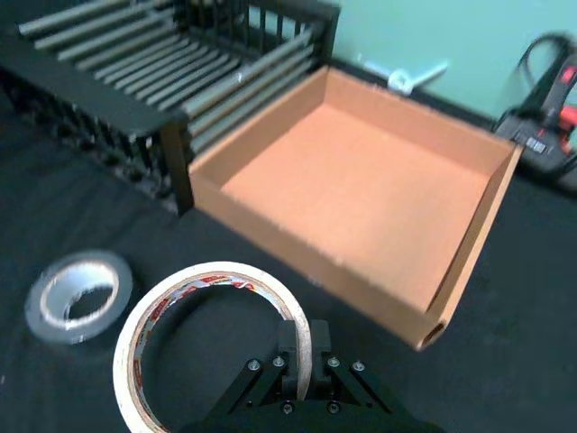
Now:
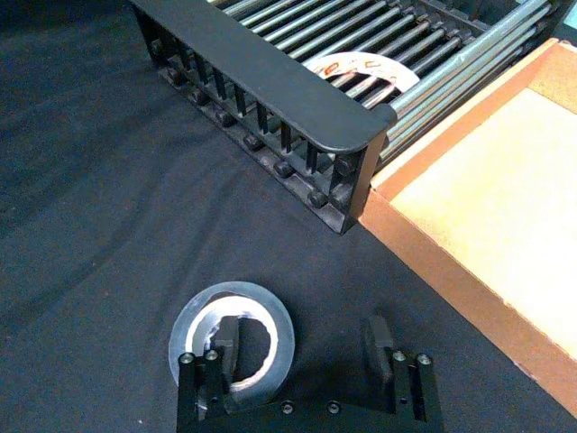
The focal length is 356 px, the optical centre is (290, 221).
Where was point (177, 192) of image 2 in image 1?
[40, 205]
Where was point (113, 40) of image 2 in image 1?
out of view
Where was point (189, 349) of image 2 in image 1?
[43, 305]
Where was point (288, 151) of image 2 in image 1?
[131, 158]
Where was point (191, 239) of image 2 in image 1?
[53, 237]
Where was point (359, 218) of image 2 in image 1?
[194, 202]
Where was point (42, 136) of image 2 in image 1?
out of view
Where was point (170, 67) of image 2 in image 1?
[31, 111]
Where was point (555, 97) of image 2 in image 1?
[341, 107]
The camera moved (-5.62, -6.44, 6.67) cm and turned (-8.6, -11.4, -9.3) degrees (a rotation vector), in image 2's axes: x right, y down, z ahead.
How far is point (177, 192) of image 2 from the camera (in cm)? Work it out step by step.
Same point in image 1: (40, 205)
Lens distortion: small
Corrected for the turn = (40, 205) rotated by (8.6, 11.4, 9.3) degrees = (138, 124)
Parallax in y = 124 - 192 = -68 px
Pixels from centre = 124 - 221 = -97 px
Depth = (focal length * move down - pixels from centre * move ahead) / parallax = (356 * (-6.44) - (-97) * 6.67) / (-68) = (-2292.64 - (-646.99)) / (-68) = -1645.65 / (-68) = 24.2 cm
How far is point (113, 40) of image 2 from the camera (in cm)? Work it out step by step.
Same point in image 1: out of view, so can't triangulate
Depth by eye ~ 32.6 cm
